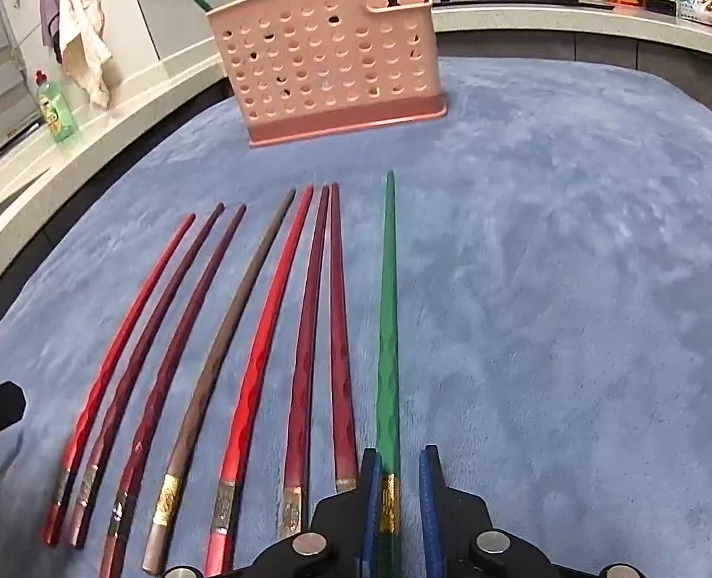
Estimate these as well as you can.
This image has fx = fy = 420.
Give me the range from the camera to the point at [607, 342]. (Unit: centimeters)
14.3
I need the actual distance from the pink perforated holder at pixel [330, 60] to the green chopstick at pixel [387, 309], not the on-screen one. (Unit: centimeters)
24.2
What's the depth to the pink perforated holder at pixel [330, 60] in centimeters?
31.1
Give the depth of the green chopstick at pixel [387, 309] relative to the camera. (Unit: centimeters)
17.9
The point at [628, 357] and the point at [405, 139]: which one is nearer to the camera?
point at [628, 357]
